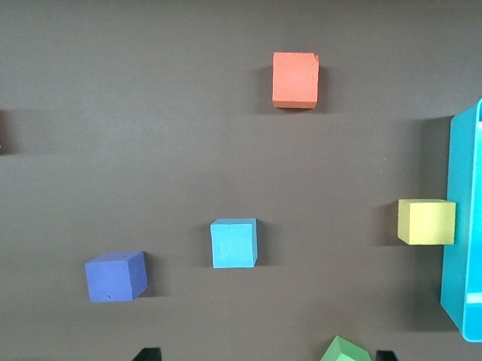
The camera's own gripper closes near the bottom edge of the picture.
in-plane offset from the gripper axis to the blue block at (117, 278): Left: 9.5 inches, down: 2.2 inches.
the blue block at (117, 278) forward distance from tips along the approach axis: 13.8 inches.
